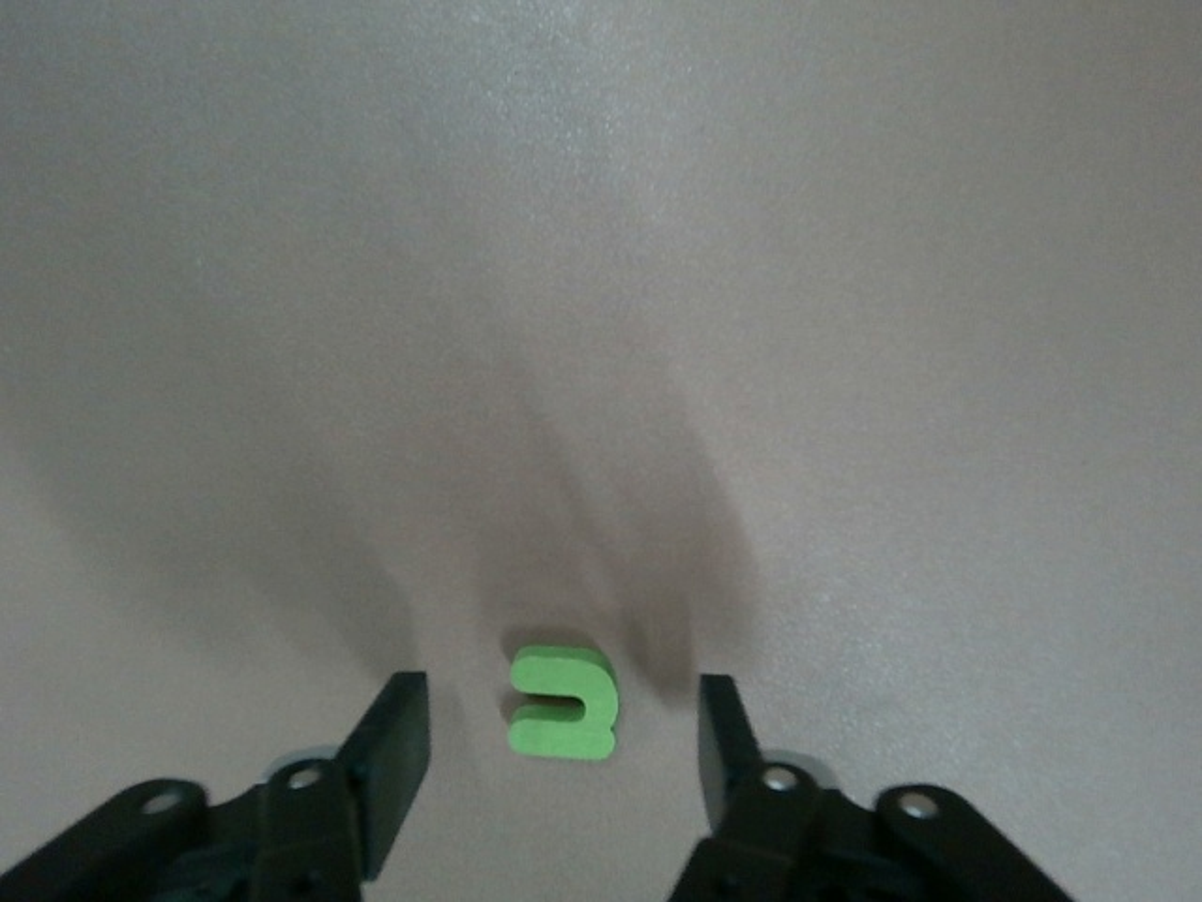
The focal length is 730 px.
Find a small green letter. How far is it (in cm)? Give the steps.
Pixel: (573, 675)
Opposite edges: (562, 757), (565, 648)
Span in the image = √((565 - 562)² + (757 - 648)²) = 109 px
Physical span ≈ 2.5 cm
Distance from the camera = focal length · physical span / span in the image = 730 · 2.5 / 109 = 16.7 cm
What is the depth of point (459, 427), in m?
0.160
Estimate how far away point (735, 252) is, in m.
0.155
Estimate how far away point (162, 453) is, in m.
0.162
